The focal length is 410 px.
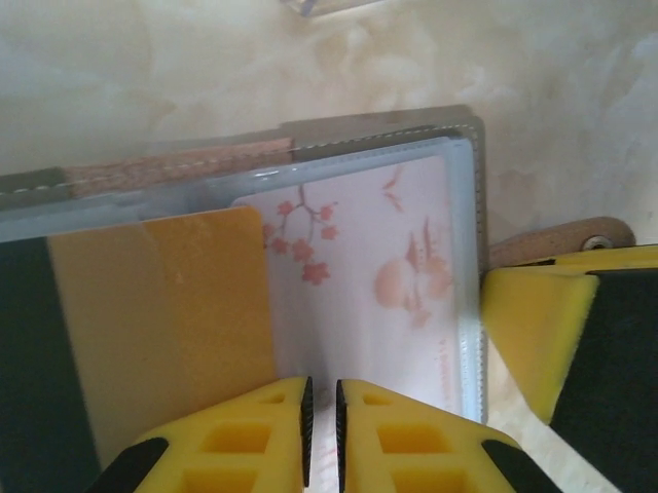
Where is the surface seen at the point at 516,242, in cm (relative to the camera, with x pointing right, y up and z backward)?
(6.4, 0.2, -13.4)

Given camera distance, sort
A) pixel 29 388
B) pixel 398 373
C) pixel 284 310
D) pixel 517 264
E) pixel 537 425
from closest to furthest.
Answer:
pixel 29 388 < pixel 284 310 < pixel 398 373 < pixel 517 264 < pixel 537 425

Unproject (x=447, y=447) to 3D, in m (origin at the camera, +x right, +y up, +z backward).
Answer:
(0.020, -0.032, -0.065)

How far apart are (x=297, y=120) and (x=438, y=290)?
61 millimetres

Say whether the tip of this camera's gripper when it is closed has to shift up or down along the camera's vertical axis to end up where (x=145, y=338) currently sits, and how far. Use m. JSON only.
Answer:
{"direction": "up", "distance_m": 0.018}

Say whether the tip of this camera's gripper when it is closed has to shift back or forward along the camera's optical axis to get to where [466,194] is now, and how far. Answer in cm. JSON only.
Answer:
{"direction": "forward", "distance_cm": 2.2}

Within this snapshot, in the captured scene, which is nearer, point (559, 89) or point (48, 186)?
point (48, 186)

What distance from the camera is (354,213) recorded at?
0.318ft

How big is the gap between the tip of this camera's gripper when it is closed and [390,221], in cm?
4.5

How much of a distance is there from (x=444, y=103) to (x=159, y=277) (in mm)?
85

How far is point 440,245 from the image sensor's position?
11.2cm

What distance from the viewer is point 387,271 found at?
0.104 m

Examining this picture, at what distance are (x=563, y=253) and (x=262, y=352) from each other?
4.52 inches

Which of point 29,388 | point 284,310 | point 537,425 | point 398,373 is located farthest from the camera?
point 537,425

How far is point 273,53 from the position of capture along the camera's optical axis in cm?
8.5

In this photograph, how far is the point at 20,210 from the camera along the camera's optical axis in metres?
0.069

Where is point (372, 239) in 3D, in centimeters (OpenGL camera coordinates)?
(1.2, 0.3, -10.0)

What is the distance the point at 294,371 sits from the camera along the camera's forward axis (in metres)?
0.094

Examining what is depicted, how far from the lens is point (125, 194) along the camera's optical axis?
77 millimetres

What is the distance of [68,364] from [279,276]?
42mm

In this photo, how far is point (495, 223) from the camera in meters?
0.128

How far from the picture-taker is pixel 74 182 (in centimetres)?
7.3

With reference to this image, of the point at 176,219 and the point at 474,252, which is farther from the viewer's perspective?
the point at 474,252

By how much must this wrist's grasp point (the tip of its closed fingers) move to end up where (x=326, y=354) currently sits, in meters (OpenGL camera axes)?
(0.000, 0.009, -0.005)

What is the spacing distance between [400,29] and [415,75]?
0.012 m

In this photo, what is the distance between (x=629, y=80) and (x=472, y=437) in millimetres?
155

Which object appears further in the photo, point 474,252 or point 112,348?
point 474,252
